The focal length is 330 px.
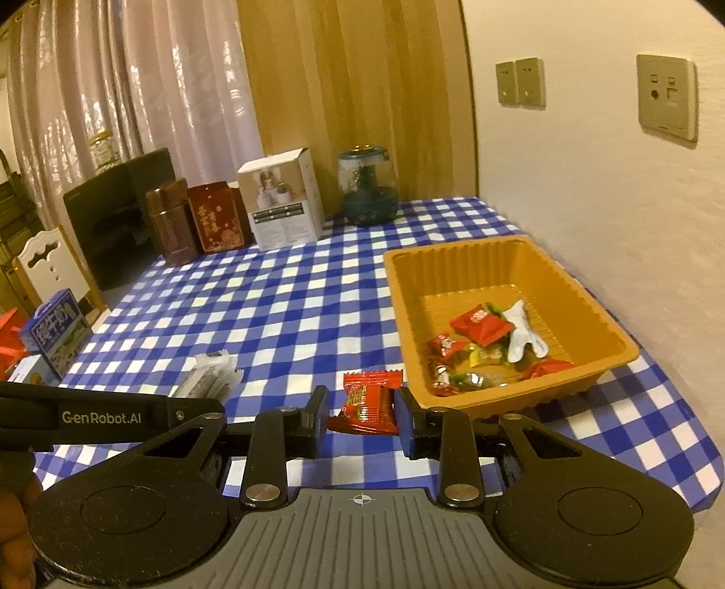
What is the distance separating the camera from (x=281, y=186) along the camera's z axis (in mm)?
629

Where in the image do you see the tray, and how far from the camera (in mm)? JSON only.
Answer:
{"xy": [581, 294], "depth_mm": 314}

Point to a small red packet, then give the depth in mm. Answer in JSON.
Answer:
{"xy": [369, 401], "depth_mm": 138}

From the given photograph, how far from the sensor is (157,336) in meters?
0.494

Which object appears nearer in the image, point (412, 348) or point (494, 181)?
point (412, 348)

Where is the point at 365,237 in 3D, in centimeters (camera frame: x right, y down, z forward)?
(1.0, -15.4, 67.6)

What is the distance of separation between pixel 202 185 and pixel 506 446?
0.757m

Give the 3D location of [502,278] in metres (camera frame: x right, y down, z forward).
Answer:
(0.205, -0.051, 0.461)

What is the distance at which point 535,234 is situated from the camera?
564 mm

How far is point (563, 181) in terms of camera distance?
16.98 inches

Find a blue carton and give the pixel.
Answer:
(57, 335)

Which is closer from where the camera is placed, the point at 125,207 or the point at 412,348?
the point at 412,348

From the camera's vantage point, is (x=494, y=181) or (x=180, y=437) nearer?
(x=180, y=437)

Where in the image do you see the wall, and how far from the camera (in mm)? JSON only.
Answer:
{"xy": [589, 159], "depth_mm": 352}

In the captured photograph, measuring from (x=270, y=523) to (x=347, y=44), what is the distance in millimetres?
828

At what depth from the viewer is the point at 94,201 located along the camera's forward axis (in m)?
0.773

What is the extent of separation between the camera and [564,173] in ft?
1.392

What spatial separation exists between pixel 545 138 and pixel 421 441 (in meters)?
0.558

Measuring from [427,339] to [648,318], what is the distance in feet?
0.930

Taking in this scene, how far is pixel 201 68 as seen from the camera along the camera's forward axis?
1.172 metres

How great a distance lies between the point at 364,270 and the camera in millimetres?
567
